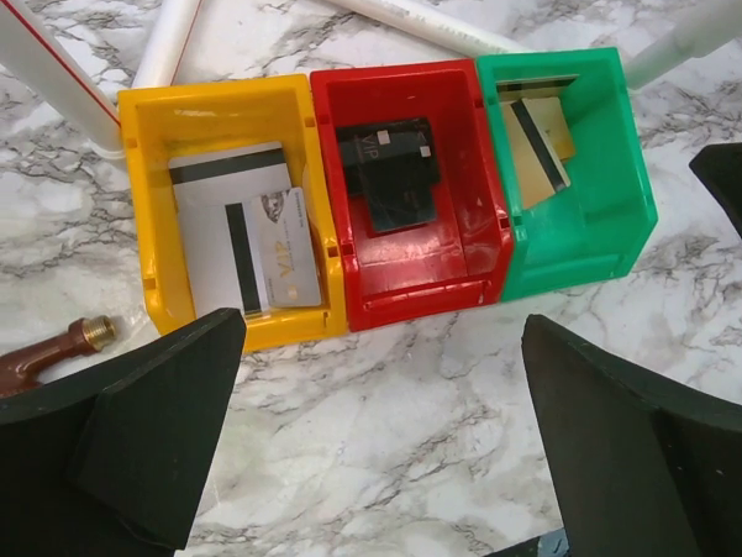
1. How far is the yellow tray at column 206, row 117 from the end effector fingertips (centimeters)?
About 25.1 centimeters
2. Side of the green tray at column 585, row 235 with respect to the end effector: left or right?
Right
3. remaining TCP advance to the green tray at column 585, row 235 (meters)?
About 0.218 meters
